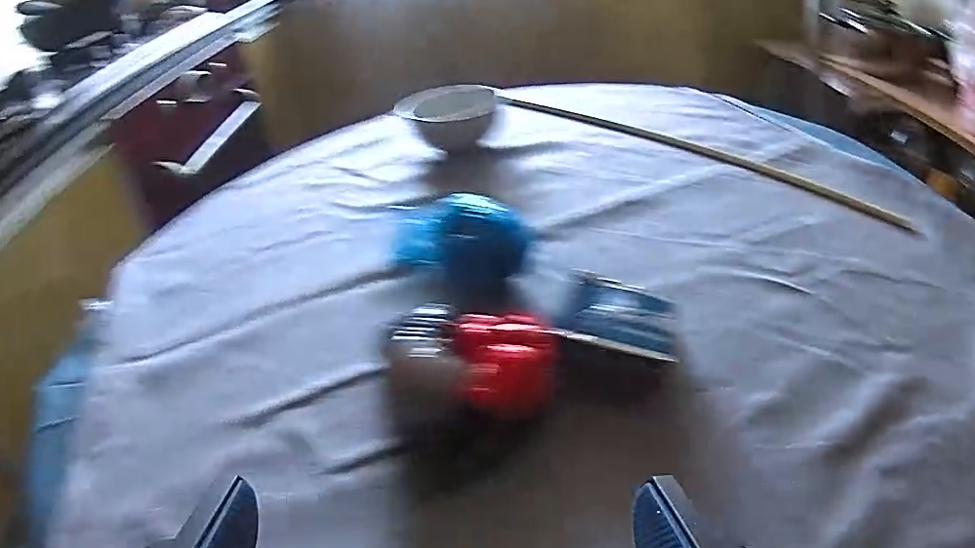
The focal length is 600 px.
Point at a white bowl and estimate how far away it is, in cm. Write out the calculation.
Pixel: (450, 114)
Endpoints: (410, 122), (493, 117)
Size in pixels = √((493 - 410)² + (122 - 117)²) = 83 px
Actual size ≈ 9.1 cm
Distance from the camera = focal length × actual size / size in pixels = 600 × 9.1 / 83 = 65.8 cm
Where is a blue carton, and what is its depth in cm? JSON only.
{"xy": [619, 321], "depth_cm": 33.1}
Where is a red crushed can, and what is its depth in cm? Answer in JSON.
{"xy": [505, 360], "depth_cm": 31.4}
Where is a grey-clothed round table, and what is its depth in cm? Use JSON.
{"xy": [783, 397], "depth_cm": 31.2}
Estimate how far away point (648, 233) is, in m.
0.47
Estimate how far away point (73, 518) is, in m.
0.32
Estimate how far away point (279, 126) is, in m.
1.39
